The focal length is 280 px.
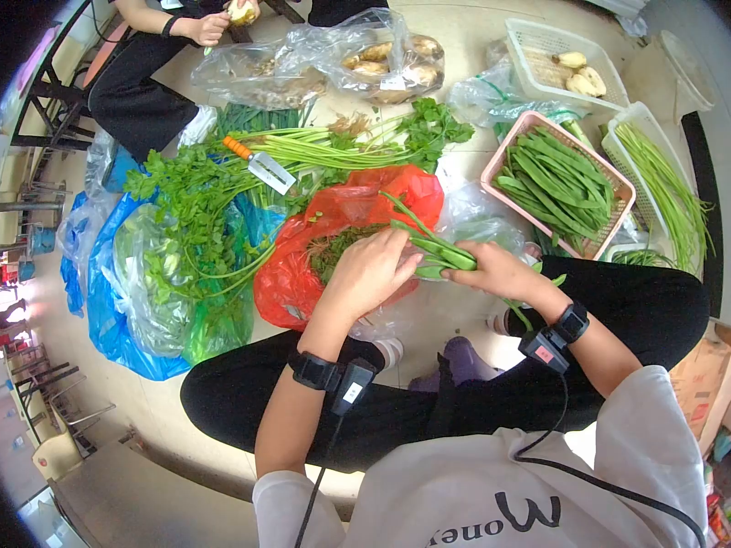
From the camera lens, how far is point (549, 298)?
0.274 m

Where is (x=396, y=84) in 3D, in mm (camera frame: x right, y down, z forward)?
(61, -429, 528)

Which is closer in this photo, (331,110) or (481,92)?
(481,92)

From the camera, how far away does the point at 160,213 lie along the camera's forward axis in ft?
1.593

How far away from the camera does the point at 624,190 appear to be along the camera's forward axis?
41.2 centimetres

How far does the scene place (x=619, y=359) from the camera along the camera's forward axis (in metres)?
0.223

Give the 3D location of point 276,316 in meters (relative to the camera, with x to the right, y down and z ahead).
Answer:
(-0.185, 0.086, 0.557)

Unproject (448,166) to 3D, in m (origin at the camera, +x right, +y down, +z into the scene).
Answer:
(0.198, -0.266, 0.632)

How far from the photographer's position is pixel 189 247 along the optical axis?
56.3 cm

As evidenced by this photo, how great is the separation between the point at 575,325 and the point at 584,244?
1.299 ft

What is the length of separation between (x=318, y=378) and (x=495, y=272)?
0.781 feet

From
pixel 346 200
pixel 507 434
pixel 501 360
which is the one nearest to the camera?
pixel 507 434

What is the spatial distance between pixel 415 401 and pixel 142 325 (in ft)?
2.129

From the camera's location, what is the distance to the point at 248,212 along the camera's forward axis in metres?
0.682

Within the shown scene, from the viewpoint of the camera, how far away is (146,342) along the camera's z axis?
54.3cm

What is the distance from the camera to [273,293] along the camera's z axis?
635 mm

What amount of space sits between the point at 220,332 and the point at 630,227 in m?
1.065

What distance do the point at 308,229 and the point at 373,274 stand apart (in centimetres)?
34.4

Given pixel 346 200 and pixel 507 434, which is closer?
pixel 507 434

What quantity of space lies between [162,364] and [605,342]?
979mm

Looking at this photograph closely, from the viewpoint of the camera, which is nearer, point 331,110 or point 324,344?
point 324,344

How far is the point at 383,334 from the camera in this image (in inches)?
18.64

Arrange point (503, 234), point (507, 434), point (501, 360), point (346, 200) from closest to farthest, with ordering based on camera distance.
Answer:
1. point (507, 434)
2. point (503, 234)
3. point (346, 200)
4. point (501, 360)
